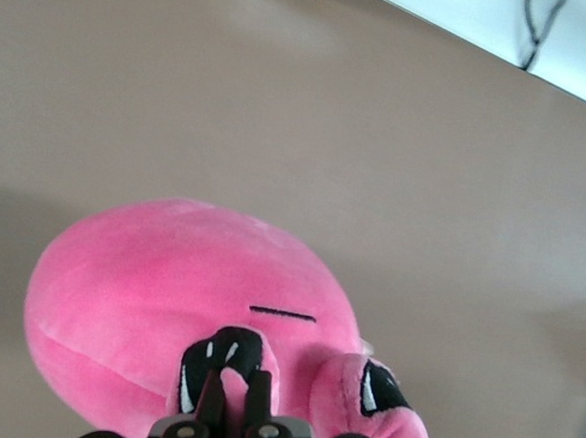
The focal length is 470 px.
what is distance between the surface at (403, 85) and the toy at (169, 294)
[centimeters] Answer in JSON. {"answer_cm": 55.1}
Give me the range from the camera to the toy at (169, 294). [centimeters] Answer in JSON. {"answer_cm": 18.9}
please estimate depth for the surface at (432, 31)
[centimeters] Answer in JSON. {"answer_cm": 66.8}
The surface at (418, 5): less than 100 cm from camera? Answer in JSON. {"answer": true}
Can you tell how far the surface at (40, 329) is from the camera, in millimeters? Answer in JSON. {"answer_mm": 185}
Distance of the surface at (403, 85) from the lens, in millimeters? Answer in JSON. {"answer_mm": 655}
